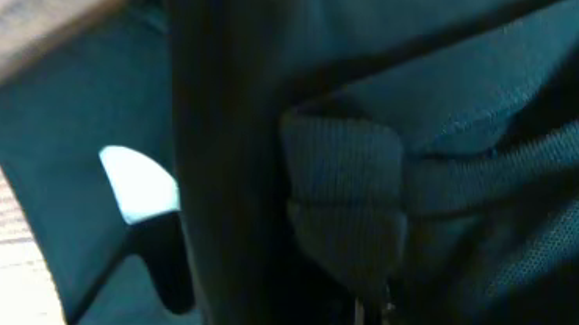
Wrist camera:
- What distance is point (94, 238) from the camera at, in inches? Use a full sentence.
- Looking through the camera, point (94, 238) is about 8.4 inches away.
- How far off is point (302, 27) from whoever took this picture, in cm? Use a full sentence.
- The estimated depth of point (302, 27) from the camera is 15.6 centimeters.
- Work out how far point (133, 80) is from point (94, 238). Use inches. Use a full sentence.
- From point (133, 80) to point (94, 238) it is 2.8 inches.
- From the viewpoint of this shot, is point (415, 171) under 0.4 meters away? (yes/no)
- yes
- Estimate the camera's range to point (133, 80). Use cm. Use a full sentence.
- The distance between the lens and point (133, 80) is 17.4 centimeters.
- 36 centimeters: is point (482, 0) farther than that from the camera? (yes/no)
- no
